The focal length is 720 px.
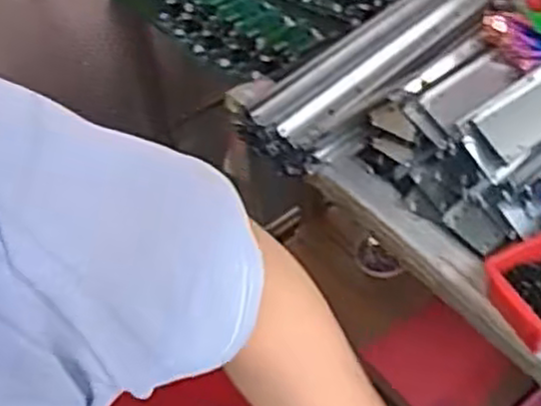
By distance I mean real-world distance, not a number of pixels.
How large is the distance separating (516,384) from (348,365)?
0.66 m

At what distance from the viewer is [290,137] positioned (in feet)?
2.69

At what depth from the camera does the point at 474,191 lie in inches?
30.80

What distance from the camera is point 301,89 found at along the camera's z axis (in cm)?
89.2

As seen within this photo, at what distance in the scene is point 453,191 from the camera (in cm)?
80.4

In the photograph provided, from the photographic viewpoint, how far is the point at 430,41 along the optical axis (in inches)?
36.04

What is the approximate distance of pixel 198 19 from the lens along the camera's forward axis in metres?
1.20

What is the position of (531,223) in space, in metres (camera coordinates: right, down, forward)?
(0.296, 0.025, 0.785)

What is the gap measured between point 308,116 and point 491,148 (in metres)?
0.22

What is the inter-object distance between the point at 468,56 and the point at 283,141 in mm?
253

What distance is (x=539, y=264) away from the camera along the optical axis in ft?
2.42

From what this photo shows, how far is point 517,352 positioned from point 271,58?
0.61m

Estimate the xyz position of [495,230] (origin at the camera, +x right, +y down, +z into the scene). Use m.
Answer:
(0.252, 0.032, 0.782)

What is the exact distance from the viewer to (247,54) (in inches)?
44.32

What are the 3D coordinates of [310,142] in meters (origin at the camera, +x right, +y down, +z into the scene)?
(0.046, -0.069, 0.805)

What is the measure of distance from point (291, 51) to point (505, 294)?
1.887 feet

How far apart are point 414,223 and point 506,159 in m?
0.13

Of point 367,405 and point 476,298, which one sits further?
point 476,298

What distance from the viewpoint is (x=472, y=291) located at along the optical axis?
2.424ft
